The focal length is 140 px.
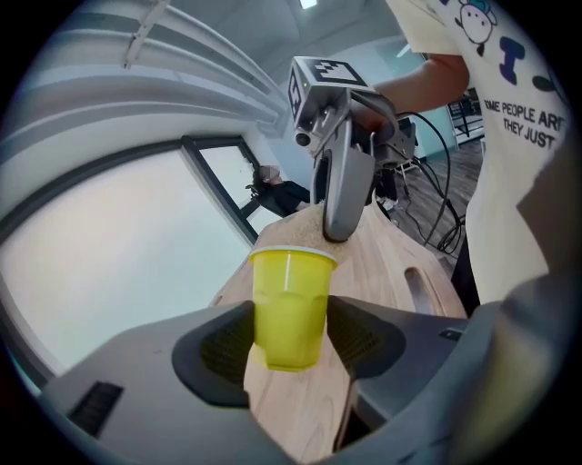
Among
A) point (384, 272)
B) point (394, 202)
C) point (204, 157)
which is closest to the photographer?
point (384, 272)

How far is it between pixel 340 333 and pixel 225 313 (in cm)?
8.4

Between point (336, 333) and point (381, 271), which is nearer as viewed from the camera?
point (336, 333)

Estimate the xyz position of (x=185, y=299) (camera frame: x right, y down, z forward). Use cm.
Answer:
(-61.7, 42.8, 65.9)

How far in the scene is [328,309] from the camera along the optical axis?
10.2cm

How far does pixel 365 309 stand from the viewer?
2.86 inches

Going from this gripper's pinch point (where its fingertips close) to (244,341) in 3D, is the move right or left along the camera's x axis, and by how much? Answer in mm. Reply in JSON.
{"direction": "left", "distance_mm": 41}

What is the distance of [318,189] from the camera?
0.154 meters

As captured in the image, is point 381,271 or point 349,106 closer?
point 349,106

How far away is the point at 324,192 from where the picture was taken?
0.153 metres

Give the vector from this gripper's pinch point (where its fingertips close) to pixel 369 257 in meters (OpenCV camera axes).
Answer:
(0.194, 0.019, 0.198)

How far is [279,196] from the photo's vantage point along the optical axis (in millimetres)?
1072

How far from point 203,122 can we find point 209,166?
1.292 feet

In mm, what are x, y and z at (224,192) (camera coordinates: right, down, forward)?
(-553, -316, 1099)

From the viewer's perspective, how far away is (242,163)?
1.562 meters

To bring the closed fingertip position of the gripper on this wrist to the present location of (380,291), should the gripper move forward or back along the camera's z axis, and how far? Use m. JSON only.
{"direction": "forward", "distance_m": 0.116}

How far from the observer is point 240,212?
119.0 cm

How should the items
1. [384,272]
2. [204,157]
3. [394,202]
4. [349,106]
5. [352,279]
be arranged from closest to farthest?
[349,106]
[384,272]
[352,279]
[204,157]
[394,202]

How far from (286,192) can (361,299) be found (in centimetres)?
97.4

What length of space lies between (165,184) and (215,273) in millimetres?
743

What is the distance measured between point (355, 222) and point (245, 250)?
4.013 ft

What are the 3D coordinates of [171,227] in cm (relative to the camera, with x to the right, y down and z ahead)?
(-75.9, -0.7, 73.2)

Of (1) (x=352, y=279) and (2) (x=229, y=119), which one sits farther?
(2) (x=229, y=119)

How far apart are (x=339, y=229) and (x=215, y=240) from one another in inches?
42.66

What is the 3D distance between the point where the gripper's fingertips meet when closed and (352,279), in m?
0.236

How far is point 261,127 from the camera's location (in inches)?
66.20

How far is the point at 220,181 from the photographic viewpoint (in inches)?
46.14
